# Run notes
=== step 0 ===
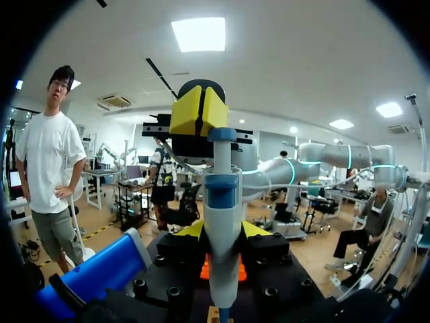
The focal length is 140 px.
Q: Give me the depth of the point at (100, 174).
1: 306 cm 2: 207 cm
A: 2
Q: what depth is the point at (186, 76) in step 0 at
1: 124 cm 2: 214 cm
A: 2
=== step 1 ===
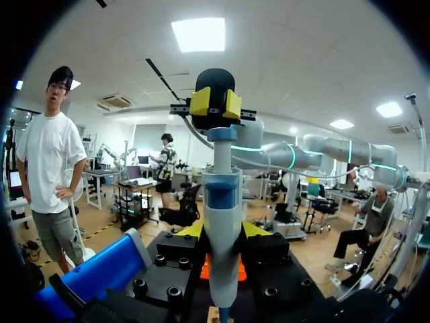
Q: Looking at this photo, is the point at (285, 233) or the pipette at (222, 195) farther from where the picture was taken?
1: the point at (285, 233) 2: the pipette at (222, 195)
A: 1
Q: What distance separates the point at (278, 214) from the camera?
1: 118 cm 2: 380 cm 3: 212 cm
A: 3
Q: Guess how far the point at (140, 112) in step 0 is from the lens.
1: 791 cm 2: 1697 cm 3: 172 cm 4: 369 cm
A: 4
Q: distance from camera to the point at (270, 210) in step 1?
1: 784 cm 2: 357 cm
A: 2
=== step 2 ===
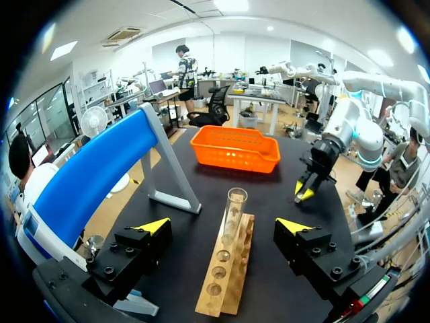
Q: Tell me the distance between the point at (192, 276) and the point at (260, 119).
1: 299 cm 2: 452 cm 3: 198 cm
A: 1
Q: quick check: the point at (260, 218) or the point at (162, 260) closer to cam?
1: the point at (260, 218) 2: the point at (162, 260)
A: 2
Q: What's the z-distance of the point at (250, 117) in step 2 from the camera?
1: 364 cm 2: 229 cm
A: 2
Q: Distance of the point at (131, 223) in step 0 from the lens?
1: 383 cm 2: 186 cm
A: 2
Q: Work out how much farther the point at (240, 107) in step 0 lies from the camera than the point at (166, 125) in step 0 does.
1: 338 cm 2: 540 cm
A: 1
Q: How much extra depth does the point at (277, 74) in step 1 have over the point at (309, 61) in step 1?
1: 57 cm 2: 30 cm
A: 1
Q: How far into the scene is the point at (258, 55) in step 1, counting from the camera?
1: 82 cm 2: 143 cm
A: 2
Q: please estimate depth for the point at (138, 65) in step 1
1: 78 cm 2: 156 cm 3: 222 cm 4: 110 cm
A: 2
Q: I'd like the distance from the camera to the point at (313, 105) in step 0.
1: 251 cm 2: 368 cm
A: 1
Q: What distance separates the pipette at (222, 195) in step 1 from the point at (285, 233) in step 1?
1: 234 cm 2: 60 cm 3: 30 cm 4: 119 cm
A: 1
